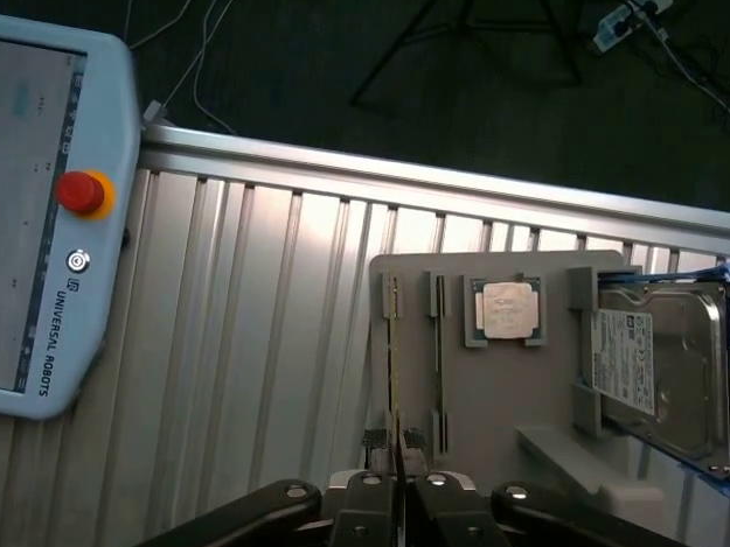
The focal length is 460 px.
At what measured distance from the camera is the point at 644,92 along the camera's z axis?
124.6cm

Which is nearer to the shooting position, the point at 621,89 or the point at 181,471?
the point at 181,471

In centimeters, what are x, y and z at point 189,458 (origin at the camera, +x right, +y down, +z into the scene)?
(-14.3, 15.2, 37.0)

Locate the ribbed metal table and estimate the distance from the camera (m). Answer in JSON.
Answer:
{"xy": [257, 345], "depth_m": 0.375}

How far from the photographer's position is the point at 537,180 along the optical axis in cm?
121.5

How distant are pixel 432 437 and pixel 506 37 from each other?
1.215 m

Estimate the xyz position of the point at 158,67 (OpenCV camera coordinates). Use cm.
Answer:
(-56.0, -56.0, 124.0)

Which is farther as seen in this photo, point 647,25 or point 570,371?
point 647,25

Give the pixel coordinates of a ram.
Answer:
(394,381)

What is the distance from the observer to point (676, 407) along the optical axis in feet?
0.840

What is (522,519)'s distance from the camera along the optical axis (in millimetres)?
93

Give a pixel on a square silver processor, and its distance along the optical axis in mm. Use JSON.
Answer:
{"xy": [506, 307], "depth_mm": 359}

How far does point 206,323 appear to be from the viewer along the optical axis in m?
0.375

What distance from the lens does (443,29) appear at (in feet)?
3.963

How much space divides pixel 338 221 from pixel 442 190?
9.0cm

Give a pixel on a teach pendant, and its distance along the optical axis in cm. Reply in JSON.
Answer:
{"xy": [47, 216], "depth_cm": 34.3}

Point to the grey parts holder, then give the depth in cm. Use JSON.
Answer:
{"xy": [503, 391], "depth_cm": 37.0}

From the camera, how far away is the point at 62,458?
369 millimetres

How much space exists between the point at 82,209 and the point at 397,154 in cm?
96.8

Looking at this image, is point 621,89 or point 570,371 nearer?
point 570,371

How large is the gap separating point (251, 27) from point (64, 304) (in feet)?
3.749

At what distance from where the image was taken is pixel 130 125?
1.126ft

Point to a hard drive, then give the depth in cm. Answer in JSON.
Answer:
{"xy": [654, 370], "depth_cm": 27.4}
